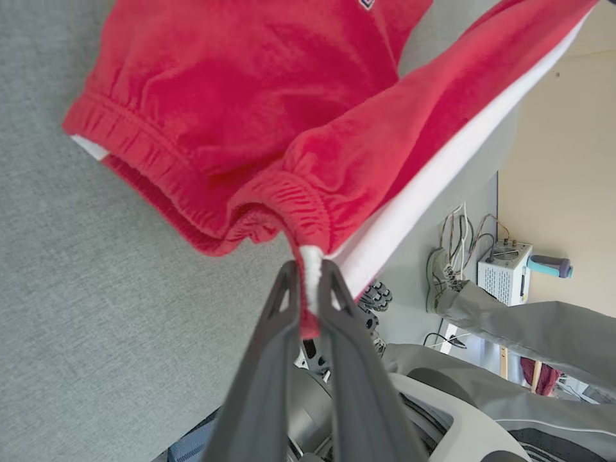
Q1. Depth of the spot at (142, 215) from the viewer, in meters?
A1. 0.168

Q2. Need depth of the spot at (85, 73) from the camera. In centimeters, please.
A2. 14.0

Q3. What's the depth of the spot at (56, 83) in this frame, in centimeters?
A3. 13.4

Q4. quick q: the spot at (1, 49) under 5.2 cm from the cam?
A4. nope

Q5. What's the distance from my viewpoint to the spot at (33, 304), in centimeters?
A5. 14.7

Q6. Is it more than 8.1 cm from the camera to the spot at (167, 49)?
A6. yep

